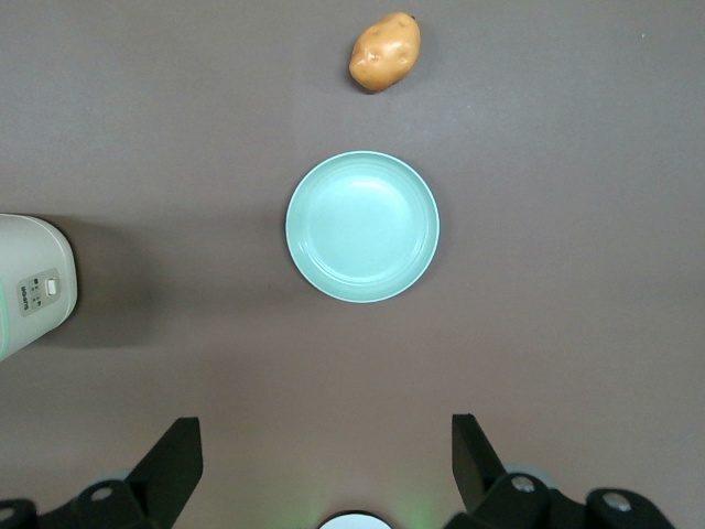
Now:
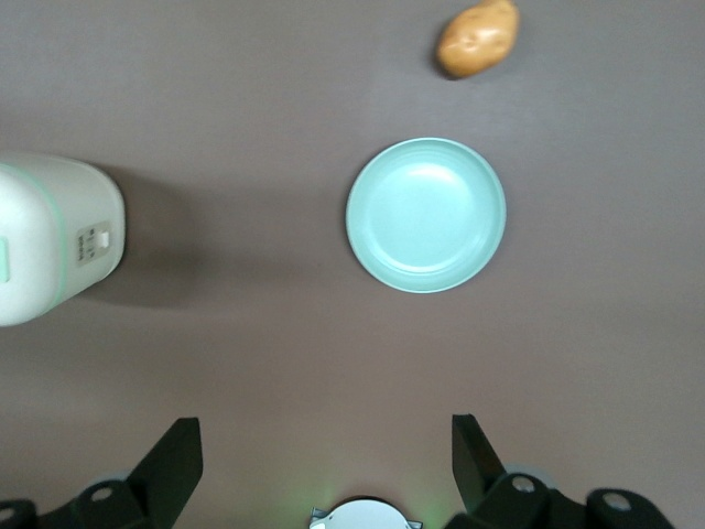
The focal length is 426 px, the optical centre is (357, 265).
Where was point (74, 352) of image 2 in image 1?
[42, 400]
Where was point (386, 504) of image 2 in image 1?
[371, 516]
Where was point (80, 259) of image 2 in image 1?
[26, 309]
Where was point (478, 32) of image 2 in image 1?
[382, 47]
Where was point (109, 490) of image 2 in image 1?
on the gripper
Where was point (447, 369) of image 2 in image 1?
[410, 374]
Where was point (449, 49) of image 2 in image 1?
[359, 65]
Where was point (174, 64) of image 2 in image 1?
[103, 112]
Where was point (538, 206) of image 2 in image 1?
[472, 204]
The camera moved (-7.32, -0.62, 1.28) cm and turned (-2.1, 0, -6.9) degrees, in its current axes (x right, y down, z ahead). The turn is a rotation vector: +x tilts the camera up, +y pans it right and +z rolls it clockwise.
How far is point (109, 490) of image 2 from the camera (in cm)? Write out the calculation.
In image 1: it moves with the camera, so can't triangulate
Estimated depth ~ 9.5 cm
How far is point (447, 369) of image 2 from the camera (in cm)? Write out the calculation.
In image 1: (410, 374)
Lens distortion: small
Without the rotation = (410, 374) rotated by (2.1, 0, 6.9) degrees = (397, 363)
Parallax in x = 397 - 447 = -50 px
Pixels from centre = 397 - 357 = 40 px
Depth = (focal length * move right - pixels from centre * move ahead) / parallax = (426 * (-7.32) - 40 * 1.28) / (-50) = (-3118.32 - 51.2) / (-50) = -3169.52 / (-50) = 63.4 cm
